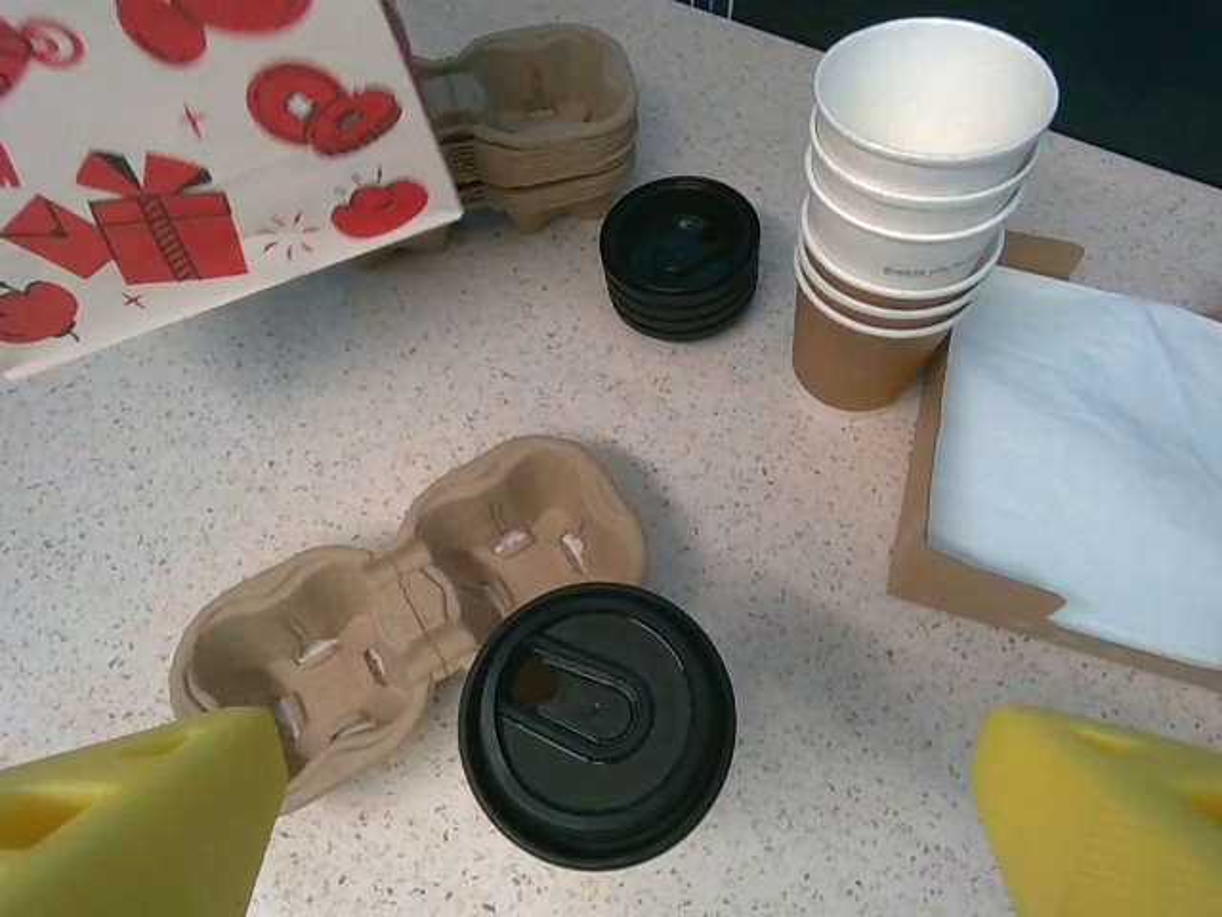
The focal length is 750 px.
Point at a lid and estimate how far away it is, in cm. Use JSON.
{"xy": [596, 717], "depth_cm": 23.0}
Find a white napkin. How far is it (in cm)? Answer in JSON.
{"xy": [1079, 438], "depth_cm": 37.1}
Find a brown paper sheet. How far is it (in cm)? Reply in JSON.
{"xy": [927, 577], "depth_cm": 33.7}
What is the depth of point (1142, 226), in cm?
48.2
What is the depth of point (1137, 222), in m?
0.484
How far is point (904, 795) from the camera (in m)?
0.323
